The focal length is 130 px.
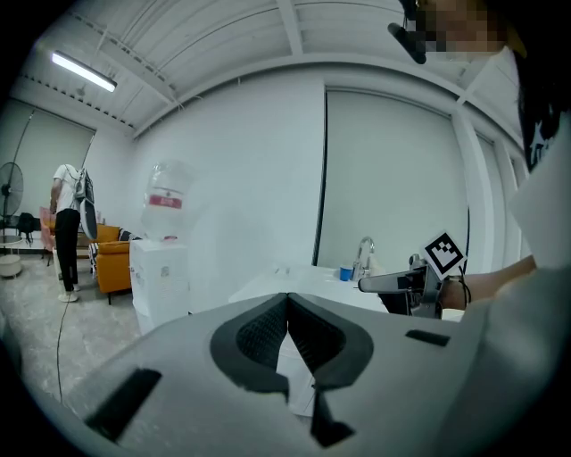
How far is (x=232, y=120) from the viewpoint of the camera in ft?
3.58

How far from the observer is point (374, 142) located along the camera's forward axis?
0.92 meters

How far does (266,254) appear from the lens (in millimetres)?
885

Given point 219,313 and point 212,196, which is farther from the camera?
point 212,196

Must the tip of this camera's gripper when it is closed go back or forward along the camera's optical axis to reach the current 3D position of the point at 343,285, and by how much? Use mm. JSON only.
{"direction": "forward", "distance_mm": 524}

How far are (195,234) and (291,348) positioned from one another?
1123 millimetres

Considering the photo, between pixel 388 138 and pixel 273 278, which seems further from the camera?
pixel 388 138

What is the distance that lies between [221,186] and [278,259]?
29.29 inches

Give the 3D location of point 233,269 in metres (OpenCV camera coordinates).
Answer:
(-0.394, 0.311, 0.939)

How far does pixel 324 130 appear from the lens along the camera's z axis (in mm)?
914

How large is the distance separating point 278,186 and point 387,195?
82.5 centimetres

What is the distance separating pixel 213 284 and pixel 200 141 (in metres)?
1.45

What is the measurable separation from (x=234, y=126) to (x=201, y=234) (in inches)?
41.73

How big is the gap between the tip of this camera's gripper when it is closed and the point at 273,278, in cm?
56.6

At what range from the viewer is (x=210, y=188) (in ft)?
3.46

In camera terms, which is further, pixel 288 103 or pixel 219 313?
pixel 288 103

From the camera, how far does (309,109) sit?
3.023 feet

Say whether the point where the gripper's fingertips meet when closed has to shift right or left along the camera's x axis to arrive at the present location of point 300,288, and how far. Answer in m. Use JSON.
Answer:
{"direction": "right", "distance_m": 0.052}

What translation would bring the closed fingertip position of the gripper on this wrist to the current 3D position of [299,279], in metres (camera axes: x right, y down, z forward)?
(0.058, 0.213, 0.545)

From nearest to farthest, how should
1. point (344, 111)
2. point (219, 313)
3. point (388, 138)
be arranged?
point (219, 313) < point (388, 138) < point (344, 111)

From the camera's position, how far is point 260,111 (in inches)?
40.38

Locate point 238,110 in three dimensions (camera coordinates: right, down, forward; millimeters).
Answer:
(-494, -1217, 1093)

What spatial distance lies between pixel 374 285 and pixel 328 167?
3.271 feet

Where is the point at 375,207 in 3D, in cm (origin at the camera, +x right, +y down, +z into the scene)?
(65.7, -14.7, 88.7)

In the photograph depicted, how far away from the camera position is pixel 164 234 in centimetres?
60.9

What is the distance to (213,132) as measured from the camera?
1131mm

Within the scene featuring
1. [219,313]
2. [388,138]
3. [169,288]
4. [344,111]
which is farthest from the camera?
[344,111]
